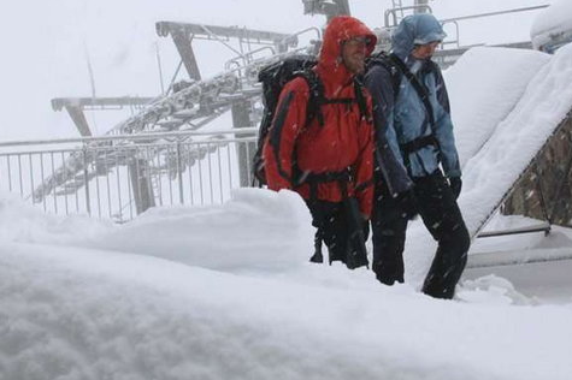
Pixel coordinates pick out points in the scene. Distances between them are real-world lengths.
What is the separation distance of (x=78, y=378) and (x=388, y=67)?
2854 mm

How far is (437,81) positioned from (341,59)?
2.22 feet

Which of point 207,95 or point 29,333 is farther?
point 207,95

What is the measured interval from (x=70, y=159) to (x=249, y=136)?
229cm

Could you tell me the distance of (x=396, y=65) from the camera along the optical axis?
3942 mm

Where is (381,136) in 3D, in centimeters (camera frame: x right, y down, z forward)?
(50, -28, 375)

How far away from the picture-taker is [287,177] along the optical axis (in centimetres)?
357

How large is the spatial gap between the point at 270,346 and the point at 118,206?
823 centimetres

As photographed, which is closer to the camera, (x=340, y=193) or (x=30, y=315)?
(x=30, y=315)

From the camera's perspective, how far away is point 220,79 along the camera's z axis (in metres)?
14.7

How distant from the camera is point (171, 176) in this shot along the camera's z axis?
29.7 feet

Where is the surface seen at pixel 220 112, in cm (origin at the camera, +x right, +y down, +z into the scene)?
(-138, -166, 1547)

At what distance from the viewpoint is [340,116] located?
12.0 feet

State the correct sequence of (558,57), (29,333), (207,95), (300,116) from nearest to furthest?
(29,333)
(300,116)
(558,57)
(207,95)

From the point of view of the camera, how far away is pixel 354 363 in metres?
1.07

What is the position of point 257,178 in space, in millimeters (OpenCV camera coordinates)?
(-150, -62, 3829)

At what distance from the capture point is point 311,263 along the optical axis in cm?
182

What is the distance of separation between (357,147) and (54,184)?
20.1 feet

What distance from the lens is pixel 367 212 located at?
12.7ft

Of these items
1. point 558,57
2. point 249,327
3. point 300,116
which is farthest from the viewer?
point 558,57

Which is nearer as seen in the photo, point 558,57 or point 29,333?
point 29,333

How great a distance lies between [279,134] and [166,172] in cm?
566

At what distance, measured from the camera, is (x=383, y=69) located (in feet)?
12.5
